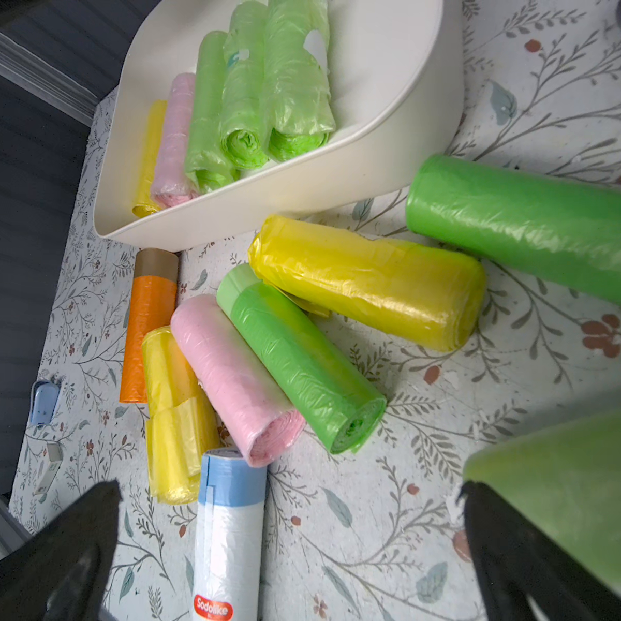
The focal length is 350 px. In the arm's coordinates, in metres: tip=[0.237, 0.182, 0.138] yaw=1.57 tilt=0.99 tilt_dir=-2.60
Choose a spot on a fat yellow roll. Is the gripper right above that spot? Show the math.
Fat yellow roll: pixel (367, 280)
Where the gripper would land: (441, 470)
Error right in the picture: about -0.013 m
Error up in the picture: about 0.092 m
Picture right, in the arm's axes = (cos(yaw), sin(yaw)) = (cos(1.57), sin(1.57)) = (0.001, 1.000)
Picture up, in the arm's axes = (-sin(yaw), cos(yaw)) = (-1.000, 0.001)
Move = error right * picture right + error up * picture up = -0.013 * (0.001, 1.000) + 0.092 * (-1.000, 0.001) = (-0.092, -0.013) m
New position = tip + move = (0.237, 0.182) + (-0.092, -0.013) = (0.145, 0.169) m
Distance to move = sqrt((-0.092)^2 + (-0.013)^2) = 0.093 m
Lined up (within 0.02 m)? 0.093 >= 0.02, so no
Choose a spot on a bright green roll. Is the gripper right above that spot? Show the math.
Bright green roll: pixel (302, 365)
Where the gripper would land: (441, 470)
Error right in the picture: about -0.061 m
Error up in the picture: about 0.054 m
Picture right, in the arm's axes = (cos(yaw), sin(yaw)) = (cos(1.57), sin(1.57)) = (0.001, 1.000)
Picture up, in the arm's axes = (-sin(yaw), cos(yaw)) = (-1.000, 0.001)
Move = error right * picture right + error up * picture up = -0.061 * (0.001, 1.000) + 0.054 * (-1.000, 0.001) = (-0.054, -0.061) m
New position = tip + move = (0.237, 0.182) + (-0.054, -0.061) = (0.183, 0.121) m
Distance to move = sqrt((-0.054)^2 + (-0.061)^2) = 0.081 m
Lined up (within 0.02 m)? 0.081 >= 0.02, so no
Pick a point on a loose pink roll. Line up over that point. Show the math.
Loose pink roll: pixel (237, 376)
Where the gripper would land: (441, 470)
Error right in the picture: about -0.113 m
Error up in the picture: about 0.051 m
Picture right, in the arm's axes = (cos(yaw), sin(yaw)) = (cos(1.57), sin(1.57)) = (0.001, 1.000)
Picture up, in the arm's axes = (-sin(yaw), cos(yaw)) = (-1.000, 0.001)
Move = error right * picture right + error up * picture up = -0.113 * (0.001, 1.000) + 0.051 * (-1.000, 0.001) = (-0.051, -0.113) m
New position = tip + move = (0.237, 0.182) + (-0.051, -0.113) = (0.186, 0.069) m
Distance to move = sqrt((-0.051)^2 + (-0.113)^2) = 0.124 m
Lined up before moving (within 0.02 m)? 0.124 >= 0.02, so no
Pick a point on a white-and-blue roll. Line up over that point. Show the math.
White-and-blue roll: pixel (230, 527)
Where the gripper would land: (441, 470)
Error right in the picture: about -0.128 m
Error up in the picture: about -0.036 m
Picture right, in the arm's axes = (cos(yaw), sin(yaw)) = (cos(1.57), sin(1.57)) = (0.001, 1.000)
Picture up, in the arm's axes = (-sin(yaw), cos(yaw)) = (-1.000, 0.001)
Move = error right * picture right + error up * picture up = -0.128 * (0.001, 1.000) + (-0.036) * (-1.000, 0.001) = (0.036, -0.128) m
New position = tip + move = (0.237, 0.182) + (0.036, -0.128) = (0.273, 0.054) m
Distance to move = sqrt(0.036^2 + (-0.128)^2) = 0.133 m
Lined up before moving (within 0.02 m)? 0.133 >= 0.02, so no
